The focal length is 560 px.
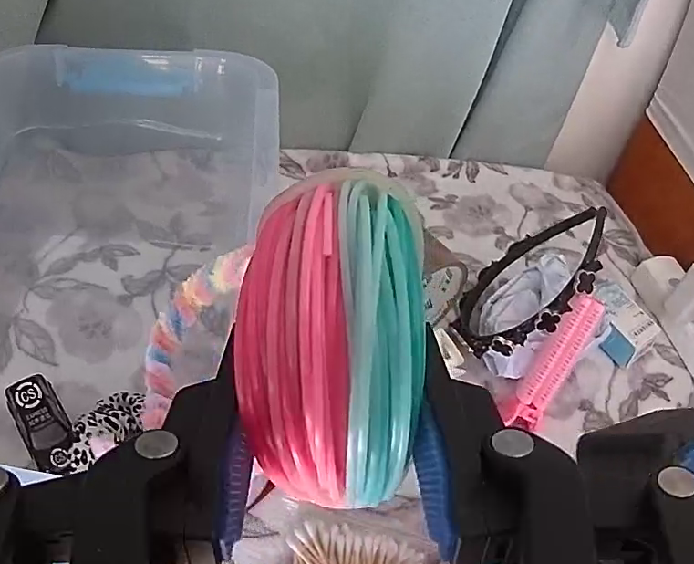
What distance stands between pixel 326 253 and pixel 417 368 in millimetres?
25

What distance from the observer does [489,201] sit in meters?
0.558

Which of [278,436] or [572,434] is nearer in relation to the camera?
[278,436]

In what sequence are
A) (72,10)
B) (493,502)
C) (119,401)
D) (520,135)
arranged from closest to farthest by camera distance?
(493,502)
(119,401)
(72,10)
(520,135)

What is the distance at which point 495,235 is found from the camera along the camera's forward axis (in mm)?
526

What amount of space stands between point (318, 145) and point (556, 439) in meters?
0.354

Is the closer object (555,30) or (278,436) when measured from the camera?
(278,436)

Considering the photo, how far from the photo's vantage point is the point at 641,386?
1.390 feet

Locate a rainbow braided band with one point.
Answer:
(182, 325)

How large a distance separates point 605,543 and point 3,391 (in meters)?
0.385

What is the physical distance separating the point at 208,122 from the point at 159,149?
0.152 feet

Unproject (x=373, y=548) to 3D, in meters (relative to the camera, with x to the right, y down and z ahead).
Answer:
(0.017, 0.166, 0.320)

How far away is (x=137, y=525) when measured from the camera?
0.065 m

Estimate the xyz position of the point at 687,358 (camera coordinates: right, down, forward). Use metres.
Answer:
(0.298, 0.077, 0.429)

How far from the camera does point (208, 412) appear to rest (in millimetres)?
92

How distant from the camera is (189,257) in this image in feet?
1.502

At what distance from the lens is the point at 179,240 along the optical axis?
0.467 m

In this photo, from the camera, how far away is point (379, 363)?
9.1 centimetres
